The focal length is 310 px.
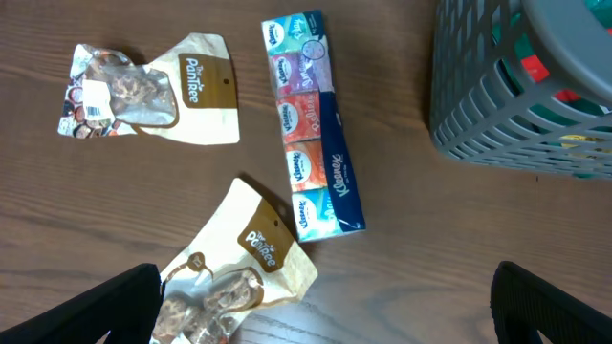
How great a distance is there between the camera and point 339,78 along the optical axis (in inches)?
16.33

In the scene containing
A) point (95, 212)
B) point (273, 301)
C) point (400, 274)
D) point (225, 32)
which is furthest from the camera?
point (225, 32)

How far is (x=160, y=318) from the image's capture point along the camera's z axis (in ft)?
1.141

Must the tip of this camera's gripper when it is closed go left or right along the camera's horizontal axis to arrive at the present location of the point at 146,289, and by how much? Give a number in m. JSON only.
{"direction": "left", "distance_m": 0.045}

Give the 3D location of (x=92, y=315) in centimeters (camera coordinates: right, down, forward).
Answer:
(-4.9, 3.3, 7.0)

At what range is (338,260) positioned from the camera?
0.375 metres

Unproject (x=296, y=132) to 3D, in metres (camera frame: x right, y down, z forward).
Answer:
(-0.012, -0.044, 0.338)

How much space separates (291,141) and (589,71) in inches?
10.02

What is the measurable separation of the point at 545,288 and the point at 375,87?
36.9cm

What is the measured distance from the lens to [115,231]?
39.3 centimetres

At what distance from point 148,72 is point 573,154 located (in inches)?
17.06

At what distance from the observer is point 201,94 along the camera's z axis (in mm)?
383

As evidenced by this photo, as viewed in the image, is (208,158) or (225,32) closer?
(208,158)

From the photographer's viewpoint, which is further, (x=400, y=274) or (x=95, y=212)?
(x=95, y=212)

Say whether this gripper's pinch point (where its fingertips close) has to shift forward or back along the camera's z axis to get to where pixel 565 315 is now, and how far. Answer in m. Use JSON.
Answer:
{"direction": "back", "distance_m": 0.034}

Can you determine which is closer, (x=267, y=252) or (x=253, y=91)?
(x=267, y=252)

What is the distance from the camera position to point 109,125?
39.5cm

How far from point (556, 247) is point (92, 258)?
0.568 metres

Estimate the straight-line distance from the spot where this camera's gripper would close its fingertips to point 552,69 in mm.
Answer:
152

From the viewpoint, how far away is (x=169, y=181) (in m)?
0.401

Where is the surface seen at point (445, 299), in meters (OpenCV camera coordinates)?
(0.160, 0.149, 0.362)

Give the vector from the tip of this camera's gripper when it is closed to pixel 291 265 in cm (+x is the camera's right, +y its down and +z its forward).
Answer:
(-1.7, 6.5, 23.7)

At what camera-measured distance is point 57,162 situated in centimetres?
41.2

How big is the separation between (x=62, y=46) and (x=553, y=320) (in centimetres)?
59.3

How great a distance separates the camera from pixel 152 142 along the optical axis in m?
0.411

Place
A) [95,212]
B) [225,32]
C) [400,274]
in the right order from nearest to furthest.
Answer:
[400,274] → [95,212] → [225,32]

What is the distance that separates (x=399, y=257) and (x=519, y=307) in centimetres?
31.0
